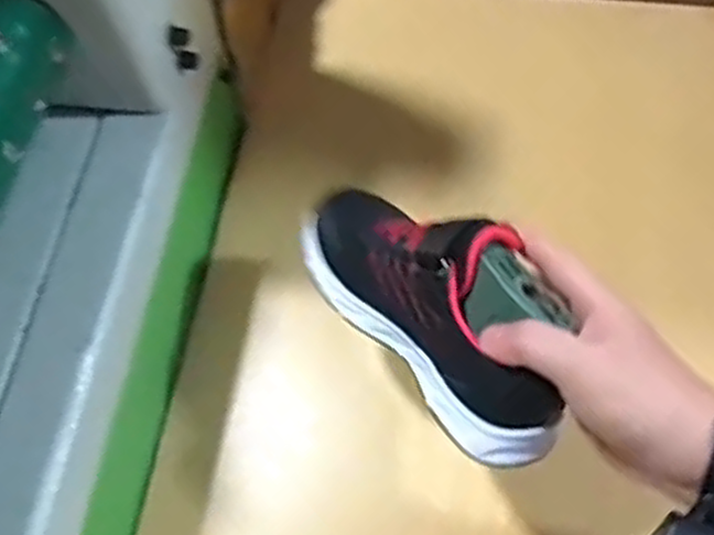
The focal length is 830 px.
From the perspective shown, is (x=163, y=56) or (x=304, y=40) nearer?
(x=163, y=56)

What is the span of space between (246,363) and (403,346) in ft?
0.534

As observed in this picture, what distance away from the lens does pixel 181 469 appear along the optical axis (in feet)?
1.921

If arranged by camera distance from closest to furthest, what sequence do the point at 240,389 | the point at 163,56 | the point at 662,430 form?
1. the point at 662,430
2. the point at 163,56
3. the point at 240,389

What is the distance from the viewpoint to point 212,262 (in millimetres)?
655

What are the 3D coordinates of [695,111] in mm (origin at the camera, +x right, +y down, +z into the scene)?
(277, -128, 672)

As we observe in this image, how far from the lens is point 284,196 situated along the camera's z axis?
66.9cm

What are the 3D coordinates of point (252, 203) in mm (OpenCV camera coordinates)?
(-84, -52, 672)

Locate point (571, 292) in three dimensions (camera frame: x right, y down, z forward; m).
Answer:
(0.116, 0.013, 0.446)

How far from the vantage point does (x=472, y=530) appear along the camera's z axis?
22.10 inches

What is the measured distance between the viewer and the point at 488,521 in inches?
22.06

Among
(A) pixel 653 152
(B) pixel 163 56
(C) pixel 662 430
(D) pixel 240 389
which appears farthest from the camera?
(A) pixel 653 152

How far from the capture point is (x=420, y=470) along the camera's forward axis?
575 mm

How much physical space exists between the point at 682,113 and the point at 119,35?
0.443 metres

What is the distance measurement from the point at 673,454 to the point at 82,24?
399mm

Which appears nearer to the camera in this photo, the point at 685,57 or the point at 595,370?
the point at 595,370

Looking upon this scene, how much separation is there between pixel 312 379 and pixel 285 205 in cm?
14.8

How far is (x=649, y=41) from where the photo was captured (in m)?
0.682

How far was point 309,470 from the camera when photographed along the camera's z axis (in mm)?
583

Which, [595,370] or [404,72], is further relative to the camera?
[404,72]

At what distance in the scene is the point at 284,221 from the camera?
0.657 meters

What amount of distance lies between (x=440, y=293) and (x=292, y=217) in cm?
22.4

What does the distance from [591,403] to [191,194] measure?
13.74 inches
